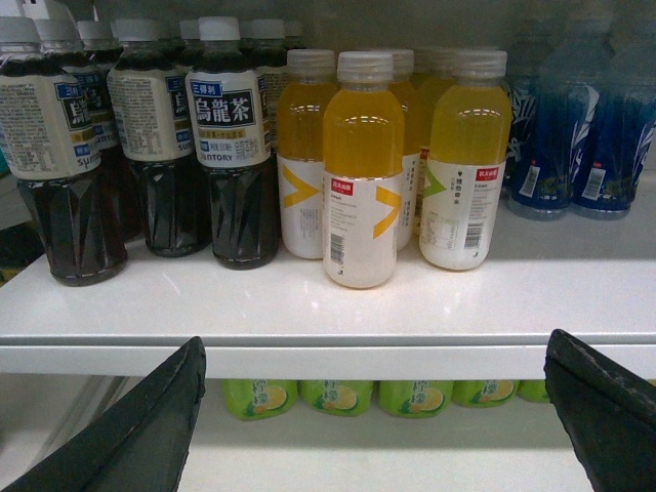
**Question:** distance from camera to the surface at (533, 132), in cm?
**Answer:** approx. 46.2 cm

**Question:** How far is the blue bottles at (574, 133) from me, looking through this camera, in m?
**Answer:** approx. 0.444 m

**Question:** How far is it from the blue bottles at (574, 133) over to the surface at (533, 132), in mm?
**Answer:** approx. 41 mm

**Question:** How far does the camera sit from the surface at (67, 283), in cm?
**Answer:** approx. 35.7 cm

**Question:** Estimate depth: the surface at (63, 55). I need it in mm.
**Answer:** approx. 322 mm

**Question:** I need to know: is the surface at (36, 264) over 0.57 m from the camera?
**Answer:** no

